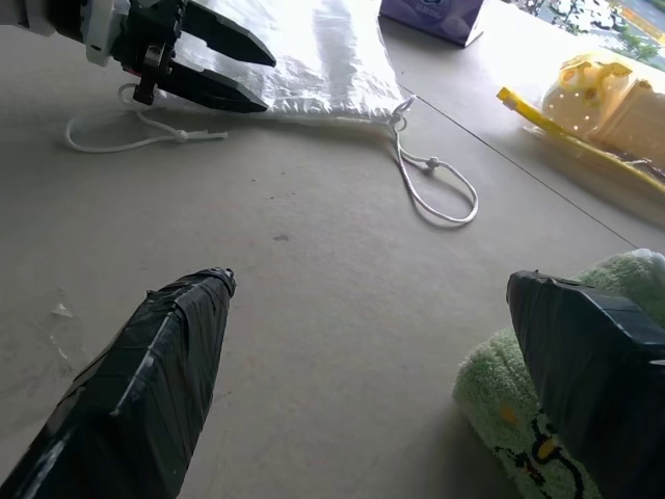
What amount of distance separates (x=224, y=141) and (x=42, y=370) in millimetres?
180

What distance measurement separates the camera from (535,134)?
37.9 cm

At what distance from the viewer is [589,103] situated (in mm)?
342

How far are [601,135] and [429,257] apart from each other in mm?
235

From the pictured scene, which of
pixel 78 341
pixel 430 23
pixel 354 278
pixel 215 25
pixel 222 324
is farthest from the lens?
pixel 430 23

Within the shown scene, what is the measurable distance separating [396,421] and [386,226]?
12.2 cm

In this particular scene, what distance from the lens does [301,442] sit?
16.5 cm

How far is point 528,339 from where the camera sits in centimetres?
9.2

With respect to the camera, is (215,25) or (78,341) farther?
(215,25)

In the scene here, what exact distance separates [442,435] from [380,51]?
1.127 feet

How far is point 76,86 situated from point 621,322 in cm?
35.8

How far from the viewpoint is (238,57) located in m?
0.319

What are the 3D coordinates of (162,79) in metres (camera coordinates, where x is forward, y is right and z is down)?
(0.265, -0.110, -0.112)

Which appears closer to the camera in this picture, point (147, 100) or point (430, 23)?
point (147, 100)

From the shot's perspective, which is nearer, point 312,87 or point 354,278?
point 354,278

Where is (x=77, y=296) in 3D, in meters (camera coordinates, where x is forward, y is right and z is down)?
(0.189, -0.118, 0.021)

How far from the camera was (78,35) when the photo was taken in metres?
0.255

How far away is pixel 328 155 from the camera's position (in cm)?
29.9

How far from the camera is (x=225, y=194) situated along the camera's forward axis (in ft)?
0.829

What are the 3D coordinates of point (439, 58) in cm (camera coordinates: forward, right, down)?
(45.3, 12.0, -21.4)

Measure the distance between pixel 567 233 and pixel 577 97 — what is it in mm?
134

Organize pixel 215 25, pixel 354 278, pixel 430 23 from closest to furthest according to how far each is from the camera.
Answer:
pixel 354 278 < pixel 215 25 < pixel 430 23

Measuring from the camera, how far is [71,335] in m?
0.177
